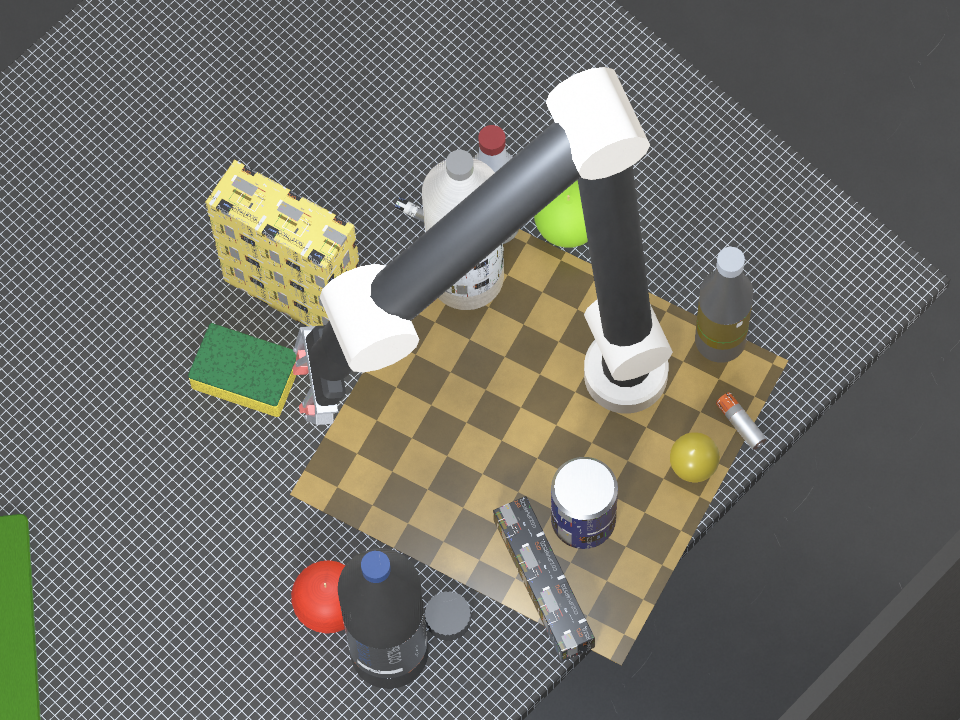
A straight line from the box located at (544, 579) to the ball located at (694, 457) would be 0.22 m long.
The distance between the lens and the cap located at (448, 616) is 3.62 m.
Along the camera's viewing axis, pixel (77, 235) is 3.83 m out.
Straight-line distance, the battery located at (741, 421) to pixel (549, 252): 0.31 m.
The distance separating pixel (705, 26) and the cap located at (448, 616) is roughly 1.46 m.
